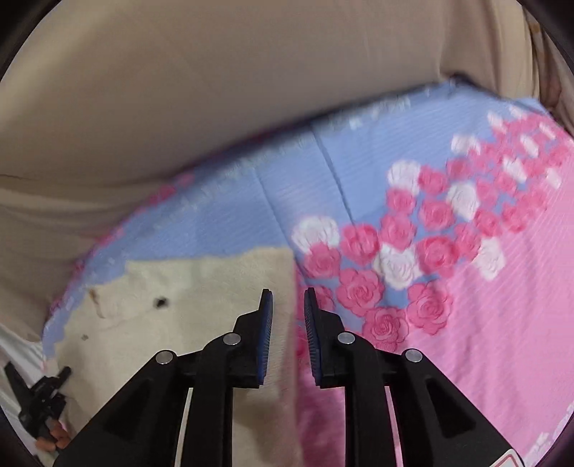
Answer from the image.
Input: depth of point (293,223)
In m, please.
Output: Point (293,223) sits about 0.193 m away.
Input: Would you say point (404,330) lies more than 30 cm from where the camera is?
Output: Nope
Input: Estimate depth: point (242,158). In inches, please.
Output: About 11.2 in.
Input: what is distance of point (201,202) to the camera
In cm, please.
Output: It's roughly 26.8 cm from the lens.
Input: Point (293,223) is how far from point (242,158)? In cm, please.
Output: My estimate is 14.9 cm.
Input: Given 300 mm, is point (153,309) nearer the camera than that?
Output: Yep
